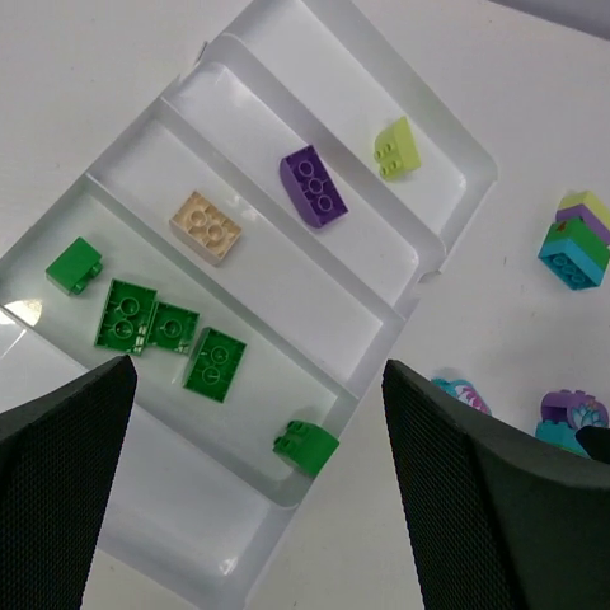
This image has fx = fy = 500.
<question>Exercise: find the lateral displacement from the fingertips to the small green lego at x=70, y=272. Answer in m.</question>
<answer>0.129 m left</answer>
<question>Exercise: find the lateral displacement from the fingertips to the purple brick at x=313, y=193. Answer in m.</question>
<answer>0.033 m right</answer>
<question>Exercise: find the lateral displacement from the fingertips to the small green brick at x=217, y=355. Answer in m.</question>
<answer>0.040 m left</answer>
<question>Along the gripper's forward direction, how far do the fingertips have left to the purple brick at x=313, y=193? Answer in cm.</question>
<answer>25.5 cm</answer>
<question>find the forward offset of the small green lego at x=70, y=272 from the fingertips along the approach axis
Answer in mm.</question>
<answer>139 mm</answer>
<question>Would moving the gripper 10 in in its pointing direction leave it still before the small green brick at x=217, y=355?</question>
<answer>no</answer>
